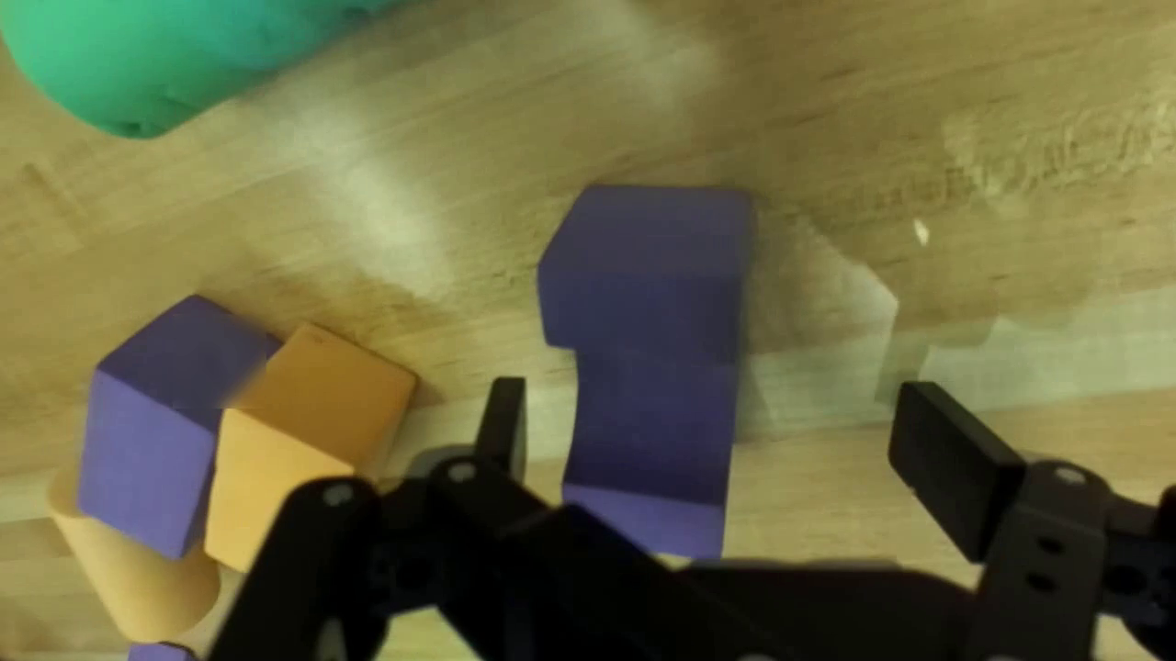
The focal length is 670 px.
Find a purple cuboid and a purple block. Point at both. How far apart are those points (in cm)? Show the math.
Purple cuboid: pixel (169, 377), depth ≈ 18.4 cm
Purple block: pixel (647, 471), depth ≈ 14.6 cm
Gap across the image ≈ 12.8 cm
Depth gap = 18.4 − 14.6 = 3.8 cm
Straight-line distance = √(gap across the image² + depth gap²) = √(12.8² + 3.8²) = 13.4 cm
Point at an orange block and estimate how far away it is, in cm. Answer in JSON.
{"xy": [316, 411], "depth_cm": 18.0}
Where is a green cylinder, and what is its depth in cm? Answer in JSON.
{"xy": [136, 61], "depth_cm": 11.9}
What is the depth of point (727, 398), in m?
0.142
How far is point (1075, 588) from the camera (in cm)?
8.2
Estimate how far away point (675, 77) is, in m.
0.138
